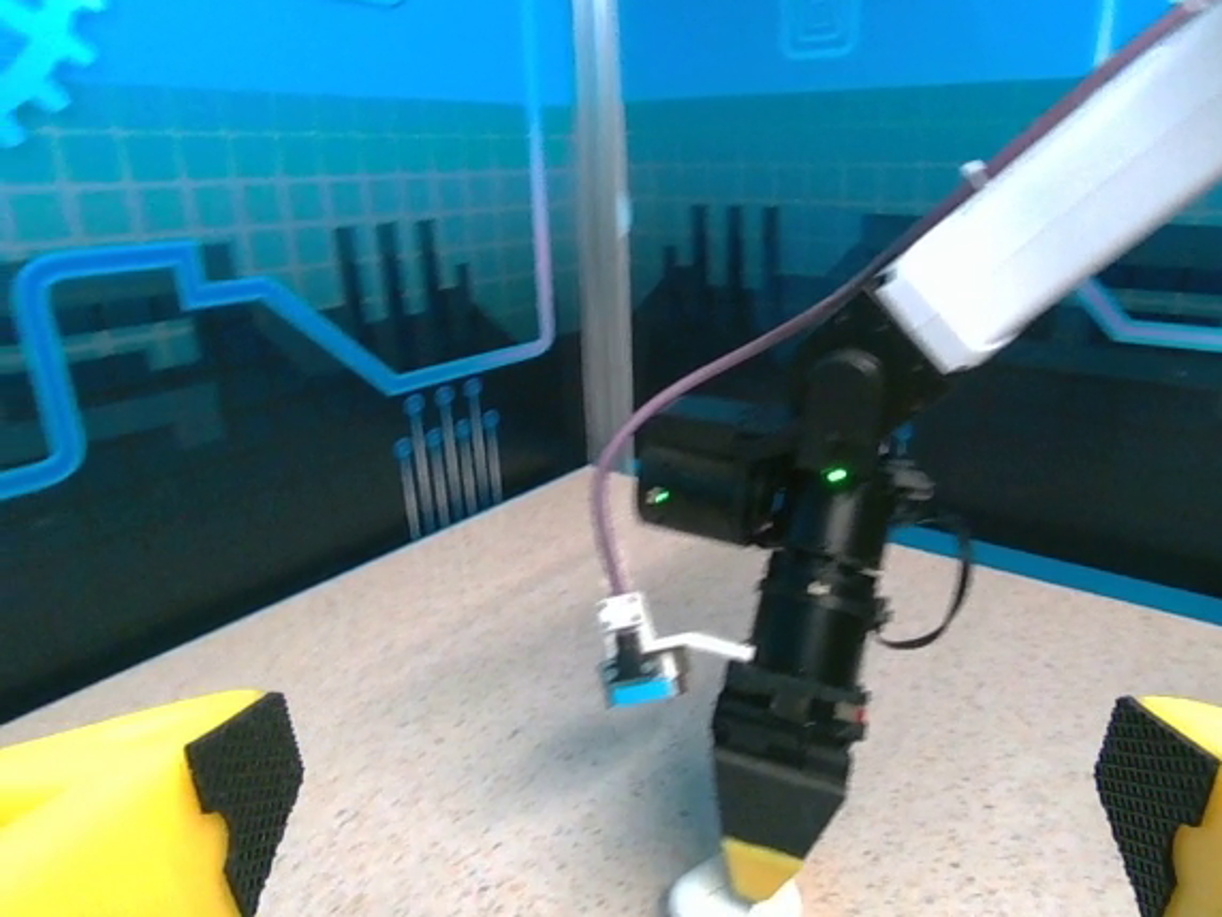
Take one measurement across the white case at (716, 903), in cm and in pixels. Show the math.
True span ≈ 6.2 cm
Edges: (667, 903), (800, 903)
Span in pixels = 800 - 667 = 133 px
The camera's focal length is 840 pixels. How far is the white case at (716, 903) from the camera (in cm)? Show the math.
Depth = focal length × true span / span in pixels = 840 × 6.2 / 133 = 39.2 cm
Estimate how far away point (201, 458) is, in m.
0.647
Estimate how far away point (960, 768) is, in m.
0.489
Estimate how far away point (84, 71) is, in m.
0.545
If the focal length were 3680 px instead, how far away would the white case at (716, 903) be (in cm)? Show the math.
Depth = focal length × true span / span in pixels = 3680 × 6.2 / 133 = 171.5 cm
